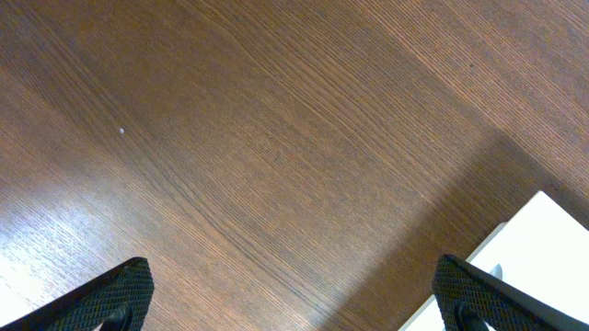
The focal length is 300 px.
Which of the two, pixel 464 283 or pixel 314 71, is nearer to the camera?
pixel 464 283

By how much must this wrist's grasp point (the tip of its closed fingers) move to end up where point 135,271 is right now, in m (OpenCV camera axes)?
(-0.046, -0.003, -0.009)

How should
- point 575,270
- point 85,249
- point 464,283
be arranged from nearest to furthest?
point 464,283
point 575,270
point 85,249

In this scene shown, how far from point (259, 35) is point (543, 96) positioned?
0.288 meters

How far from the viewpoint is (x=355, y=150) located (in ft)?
0.995

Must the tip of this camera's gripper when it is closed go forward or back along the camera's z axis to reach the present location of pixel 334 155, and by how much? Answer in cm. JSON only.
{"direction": "forward", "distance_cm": 20.9}

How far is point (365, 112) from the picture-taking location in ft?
0.985

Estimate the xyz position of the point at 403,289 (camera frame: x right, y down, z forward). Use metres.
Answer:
(0.113, 0.129, 0.312)

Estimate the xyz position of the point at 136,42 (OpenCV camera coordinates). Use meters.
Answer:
(-0.164, -0.127, 0.306)

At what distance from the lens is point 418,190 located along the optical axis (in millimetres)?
303

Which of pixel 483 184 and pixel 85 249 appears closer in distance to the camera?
pixel 483 184

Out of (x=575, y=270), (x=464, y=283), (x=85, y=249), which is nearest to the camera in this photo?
(x=464, y=283)

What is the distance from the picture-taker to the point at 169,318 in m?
0.327

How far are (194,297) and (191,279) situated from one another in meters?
0.020

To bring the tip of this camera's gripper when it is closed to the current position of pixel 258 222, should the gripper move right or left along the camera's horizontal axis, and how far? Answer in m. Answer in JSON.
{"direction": "left", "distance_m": 0.039}

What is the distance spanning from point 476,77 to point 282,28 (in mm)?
198

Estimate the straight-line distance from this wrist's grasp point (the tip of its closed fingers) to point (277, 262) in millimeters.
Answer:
232

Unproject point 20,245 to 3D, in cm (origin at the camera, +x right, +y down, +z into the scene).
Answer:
(-30.4, 8.8, 32.7)

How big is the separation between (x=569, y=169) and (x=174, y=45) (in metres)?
0.417

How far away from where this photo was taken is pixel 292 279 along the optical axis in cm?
31.7

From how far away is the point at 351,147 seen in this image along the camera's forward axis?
30.3cm

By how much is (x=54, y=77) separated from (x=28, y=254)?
0.196 m

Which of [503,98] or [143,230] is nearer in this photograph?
[503,98]

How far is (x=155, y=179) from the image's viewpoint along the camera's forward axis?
1.033ft

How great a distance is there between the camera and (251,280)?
1.046ft

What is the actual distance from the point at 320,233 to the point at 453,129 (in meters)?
0.171

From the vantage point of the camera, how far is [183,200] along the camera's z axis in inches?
12.41
